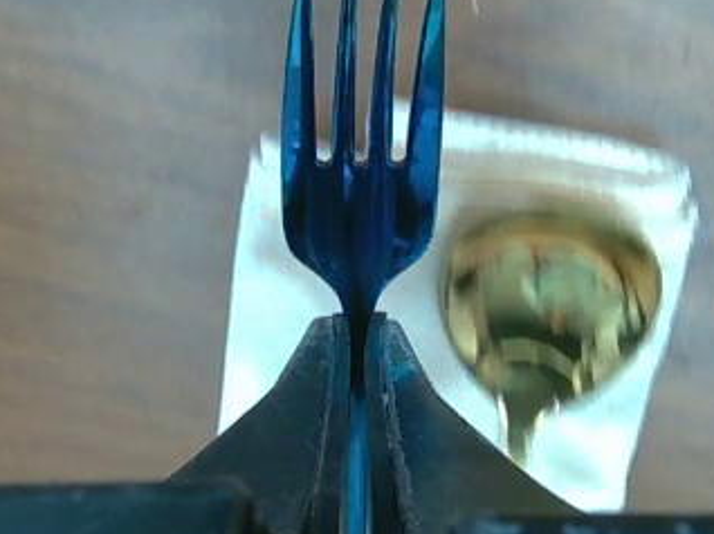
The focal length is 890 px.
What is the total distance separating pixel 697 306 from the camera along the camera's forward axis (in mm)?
185

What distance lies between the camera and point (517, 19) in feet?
0.556

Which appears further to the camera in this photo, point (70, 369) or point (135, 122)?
point (70, 369)

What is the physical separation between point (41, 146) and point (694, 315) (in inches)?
5.62

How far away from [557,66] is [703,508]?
0.350ft

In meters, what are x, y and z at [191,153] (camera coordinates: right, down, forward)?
(-0.034, -0.024, 0.184)

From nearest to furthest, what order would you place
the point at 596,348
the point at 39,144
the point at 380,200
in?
the point at 380,200 → the point at 596,348 → the point at 39,144

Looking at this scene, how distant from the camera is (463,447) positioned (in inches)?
3.61

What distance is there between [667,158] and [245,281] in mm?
91

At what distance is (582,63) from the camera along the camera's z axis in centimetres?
17.1

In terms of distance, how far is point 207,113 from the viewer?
18.1 cm

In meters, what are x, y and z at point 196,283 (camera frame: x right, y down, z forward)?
(-0.035, 0.004, 0.194)

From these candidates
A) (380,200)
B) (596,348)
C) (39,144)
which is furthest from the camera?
(39,144)

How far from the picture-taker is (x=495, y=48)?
0.172 m

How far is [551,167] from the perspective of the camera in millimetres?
177

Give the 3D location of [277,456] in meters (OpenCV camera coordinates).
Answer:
(-0.008, 0.019, 0.089)

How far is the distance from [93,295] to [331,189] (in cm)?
8.9

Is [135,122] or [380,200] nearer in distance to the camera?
[380,200]

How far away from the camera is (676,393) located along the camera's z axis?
0.193m

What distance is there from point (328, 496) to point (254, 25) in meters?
0.118

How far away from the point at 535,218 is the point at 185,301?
0.256ft

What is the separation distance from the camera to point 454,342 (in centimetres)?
17.8

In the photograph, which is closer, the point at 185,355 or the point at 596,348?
the point at 596,348
